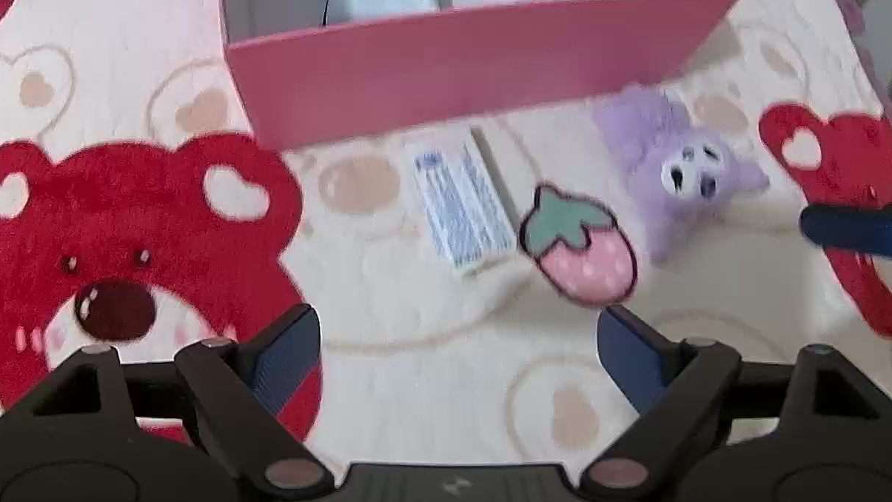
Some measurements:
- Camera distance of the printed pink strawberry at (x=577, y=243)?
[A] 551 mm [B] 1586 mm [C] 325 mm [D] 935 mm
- C
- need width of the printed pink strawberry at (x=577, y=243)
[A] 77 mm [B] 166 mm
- A
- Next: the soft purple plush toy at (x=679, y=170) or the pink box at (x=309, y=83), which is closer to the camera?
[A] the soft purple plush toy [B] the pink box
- B
